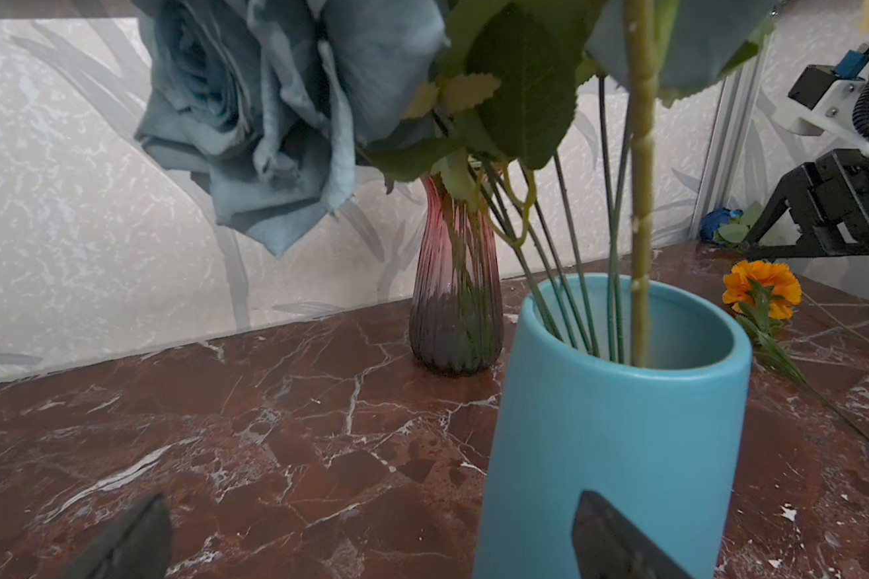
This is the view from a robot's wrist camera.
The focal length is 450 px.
How far do the fingertips need to slide left or right to match up with the light blue vase at (610,454) in metres?
Answer: 0.072 meters right
How far forward is the light blue vase at (610,454), measured from the fingertips along where the gripper points in metres?
Answer: 0.033 meters
